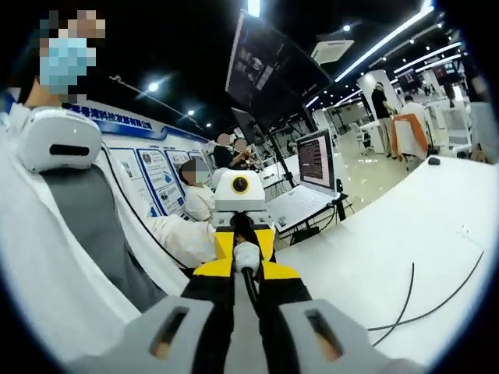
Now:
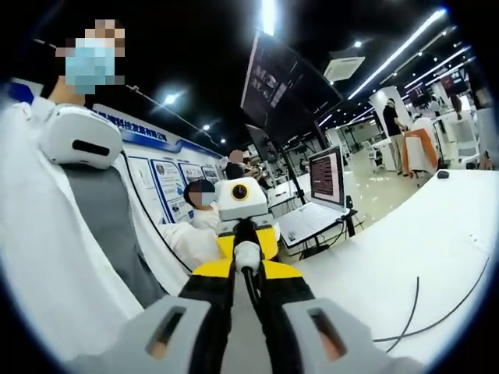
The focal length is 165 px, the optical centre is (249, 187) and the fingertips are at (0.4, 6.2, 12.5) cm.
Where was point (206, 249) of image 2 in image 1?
[197, 242]
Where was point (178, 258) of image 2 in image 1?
[168, 253]
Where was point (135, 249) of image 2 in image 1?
[125, 248]
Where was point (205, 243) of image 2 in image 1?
[196, 236]
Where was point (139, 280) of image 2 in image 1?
[132, 280]
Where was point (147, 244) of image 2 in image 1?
[136, 241]
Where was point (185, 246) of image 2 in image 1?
[175, 240]
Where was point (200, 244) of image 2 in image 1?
[191, 237]
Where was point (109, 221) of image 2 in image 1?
[95, 223]
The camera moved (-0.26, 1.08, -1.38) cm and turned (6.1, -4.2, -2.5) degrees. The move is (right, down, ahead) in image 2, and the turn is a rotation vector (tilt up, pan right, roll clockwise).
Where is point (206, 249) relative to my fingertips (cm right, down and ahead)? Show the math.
Match in image 1: (197, 242)
Lens distortion: too large to triangulate
Depth: about 32.5 cm
Right of the camera: about -9.2 cm
Down from the camera: about 13.4 cm
From the fingertips = (right, down, depth) - fingertips = (-9.2, 13.4, 32.5) - (0.4, 6.2, 12.5) = (-9.6, 7.2, 20.0) cm
Between the fingers? no
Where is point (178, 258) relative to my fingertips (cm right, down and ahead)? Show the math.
Match in image 1: (168, 253)
Lens distortion: noticeable, but triangulation still works here
Corrected for the turn = (168, 253) rotated by (-6.1, 4.2, 2.5) degrees = (176, 268)
Shift in y = 268 - 258 = 10 px
Pixels from centre = 268 - 187 = 81 px
Depth = (focal length * move down - pixels from centre * move ahead) / shift = (165 * 1.08 - 81 * (-1.38)) / 10 = (178.2 - (-111.78)) / 10 = 289.98 / 10 = 29.0 cm
Right of the camera: about -14.4 cm
Down from the camera: about 14.5 cm
From the fingertips = (right, down, depth) - fingertips = (-14.4, 14.5, 29.0) - (0.4, 6.2, 12.5) = (-14.8, 8.3, 16.5) cm
Between the fingers? no
